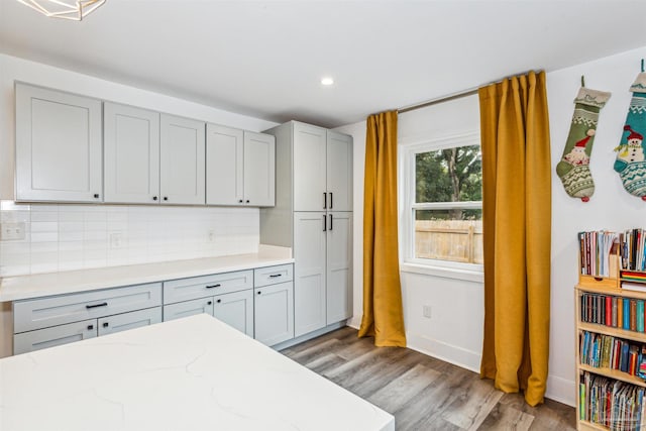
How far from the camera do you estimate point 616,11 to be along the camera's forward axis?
165cm

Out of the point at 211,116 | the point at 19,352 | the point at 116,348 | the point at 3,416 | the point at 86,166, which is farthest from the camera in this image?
the point at 211,116

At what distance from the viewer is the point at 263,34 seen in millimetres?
1881

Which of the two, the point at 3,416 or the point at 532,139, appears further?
the point at 532,139

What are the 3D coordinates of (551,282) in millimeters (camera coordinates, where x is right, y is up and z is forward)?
(1688, -492, 2334)

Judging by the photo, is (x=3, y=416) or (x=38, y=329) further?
(x=38, y=329)

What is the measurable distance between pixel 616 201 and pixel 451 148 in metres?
1.30

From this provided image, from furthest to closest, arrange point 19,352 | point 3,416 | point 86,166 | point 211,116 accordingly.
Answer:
point 211,116 > point 86,166 > point 19,352 > point 3,416

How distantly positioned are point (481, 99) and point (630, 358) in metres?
1.99

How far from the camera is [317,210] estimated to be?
3.36 m

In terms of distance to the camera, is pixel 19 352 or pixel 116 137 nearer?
pixel 19 352

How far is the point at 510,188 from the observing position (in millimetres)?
2385

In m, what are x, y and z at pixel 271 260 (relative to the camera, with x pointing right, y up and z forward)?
(-0.49, -0.43, 3.00)

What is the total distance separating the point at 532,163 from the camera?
227 centimetres

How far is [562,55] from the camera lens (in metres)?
2.10

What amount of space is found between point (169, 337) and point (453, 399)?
211 centimetres

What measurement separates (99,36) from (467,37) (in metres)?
2.21

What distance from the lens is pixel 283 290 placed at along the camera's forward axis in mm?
3088

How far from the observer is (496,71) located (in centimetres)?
232

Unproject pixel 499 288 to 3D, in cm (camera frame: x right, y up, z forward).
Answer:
(133, -55, 239)

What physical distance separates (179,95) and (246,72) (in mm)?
869

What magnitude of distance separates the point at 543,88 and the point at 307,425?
8.72ft

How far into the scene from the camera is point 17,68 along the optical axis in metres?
2.18
